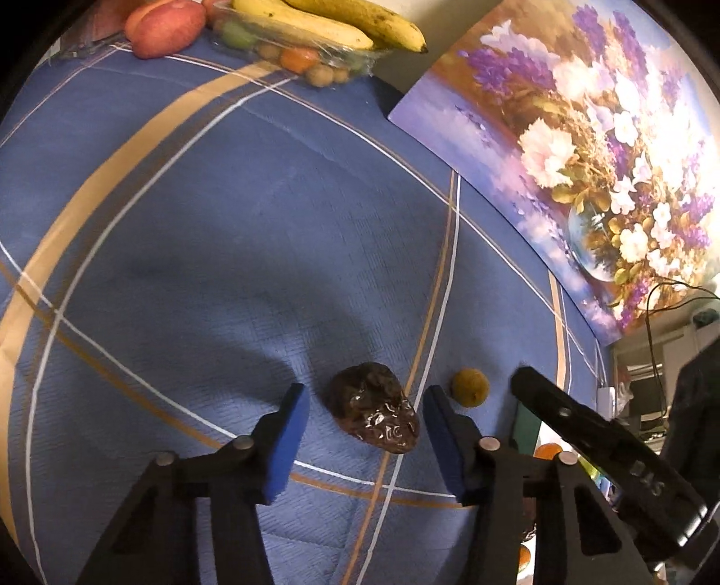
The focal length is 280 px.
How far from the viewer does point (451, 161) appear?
0.805 ft

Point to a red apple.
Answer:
[164,29]

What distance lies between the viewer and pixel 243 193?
132 millimetres

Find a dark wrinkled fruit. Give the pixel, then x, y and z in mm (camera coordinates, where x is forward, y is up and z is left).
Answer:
(375,414), at (113, -42, -5)

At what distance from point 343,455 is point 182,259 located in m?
0.125

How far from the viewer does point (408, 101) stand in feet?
0.667

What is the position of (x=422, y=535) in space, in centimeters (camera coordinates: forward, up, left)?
(13.5, -14.2, -3.8)

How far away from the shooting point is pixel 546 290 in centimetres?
29.2

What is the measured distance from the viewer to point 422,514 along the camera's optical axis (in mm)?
139

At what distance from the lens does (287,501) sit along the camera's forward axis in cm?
10.7

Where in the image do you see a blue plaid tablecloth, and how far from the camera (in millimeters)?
(189, 252), 112 millimeters

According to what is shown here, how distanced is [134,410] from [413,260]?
0.598ft

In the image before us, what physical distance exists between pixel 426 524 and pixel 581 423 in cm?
11.4

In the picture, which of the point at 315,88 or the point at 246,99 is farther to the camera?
the point at 315,88

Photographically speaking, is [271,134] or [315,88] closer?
[271,134]

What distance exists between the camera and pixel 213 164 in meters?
0.126

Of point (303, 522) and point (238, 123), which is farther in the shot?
point (238, 123)

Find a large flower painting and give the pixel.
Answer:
[581, 148]

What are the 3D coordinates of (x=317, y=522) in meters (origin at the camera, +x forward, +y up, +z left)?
(0.110, -0.104, 0.023)

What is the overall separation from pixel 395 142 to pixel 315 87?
95 mm

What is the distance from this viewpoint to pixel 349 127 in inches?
7.49
